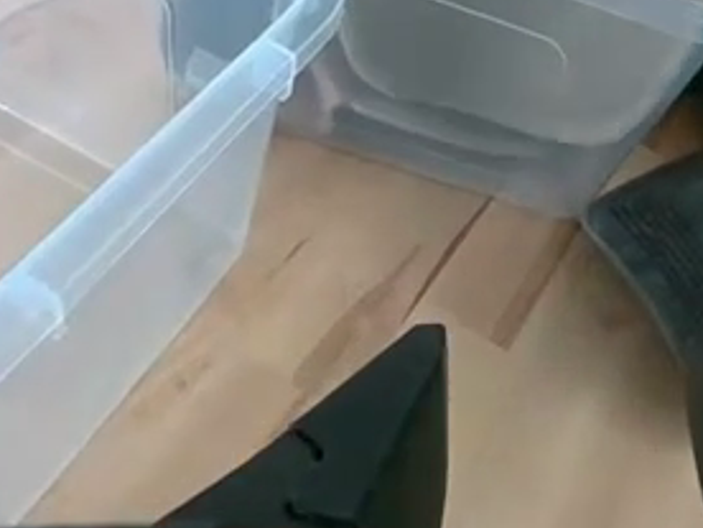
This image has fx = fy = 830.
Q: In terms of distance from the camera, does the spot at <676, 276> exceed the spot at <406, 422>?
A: yes
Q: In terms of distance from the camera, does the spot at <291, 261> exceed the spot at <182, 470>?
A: yes
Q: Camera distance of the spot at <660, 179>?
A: 37.2 cm
